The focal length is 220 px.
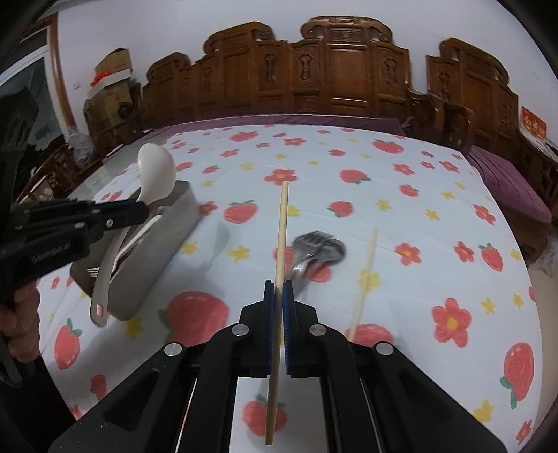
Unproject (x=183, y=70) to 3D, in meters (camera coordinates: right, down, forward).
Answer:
(-0.717, -1.258, 1.159)

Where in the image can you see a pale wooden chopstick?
(283, 227)

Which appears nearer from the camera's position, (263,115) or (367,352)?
(367,352)

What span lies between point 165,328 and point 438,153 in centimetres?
65.2

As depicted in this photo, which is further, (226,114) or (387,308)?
(226,114)

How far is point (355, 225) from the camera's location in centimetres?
26.0

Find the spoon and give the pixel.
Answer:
(157, 171)

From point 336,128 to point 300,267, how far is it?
48.7 cm

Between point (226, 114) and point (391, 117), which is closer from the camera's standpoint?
point (391, 117)

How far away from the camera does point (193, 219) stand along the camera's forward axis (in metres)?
0.285

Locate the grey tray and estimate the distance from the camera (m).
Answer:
[167,251], 0.246 m

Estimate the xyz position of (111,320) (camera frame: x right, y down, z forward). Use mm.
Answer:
(-207, 106, 191)

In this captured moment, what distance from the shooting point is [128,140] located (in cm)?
138.3

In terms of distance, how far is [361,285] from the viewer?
0.660 ft

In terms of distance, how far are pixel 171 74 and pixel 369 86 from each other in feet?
4.806

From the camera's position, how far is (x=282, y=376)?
0.487 ft

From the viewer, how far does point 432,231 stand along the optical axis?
0.778ft

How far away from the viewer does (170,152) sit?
1.855 feet

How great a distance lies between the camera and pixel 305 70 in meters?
0.950

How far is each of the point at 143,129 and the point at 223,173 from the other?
6.175 ft
